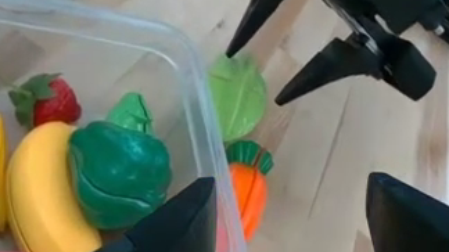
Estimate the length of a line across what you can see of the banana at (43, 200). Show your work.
Physical size ≈ 3.1 cm
Opposite edges: (8, 209), (74, 193)
Apparent size = √((74 − 8)² + (209 − 193)²) = 68 px
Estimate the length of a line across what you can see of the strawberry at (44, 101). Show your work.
Physical size ≈ 3.3 cm
Opposite edges: (15, 111), (73, 93)
Apparent size = √((73 − 15)² + (111 − 93)²) = 61 px
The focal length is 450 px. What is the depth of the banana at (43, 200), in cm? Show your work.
Distance = focal length × physical size ÷ apparent size = 450 × 3.1 ÷ 68 = 20.5 cm
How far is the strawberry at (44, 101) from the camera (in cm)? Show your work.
Distance = focal length × physical size ÷ apparent size = 450 × 3.3 ÷ 61 = 24.3 cm
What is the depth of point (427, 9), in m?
0.255
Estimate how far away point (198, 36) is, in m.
0.401
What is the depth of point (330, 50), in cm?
34.3
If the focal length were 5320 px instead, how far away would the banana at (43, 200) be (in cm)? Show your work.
Distance = focal length × physical size ÷ apparent size = 5320 × 3.1 ÷ 68 = 242.5 cm
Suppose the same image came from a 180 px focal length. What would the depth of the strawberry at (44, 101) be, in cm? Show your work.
Distance = focal length × physical size ÷ apparent size = 180 × 3.3 ÷ 61 = 9.7 cm
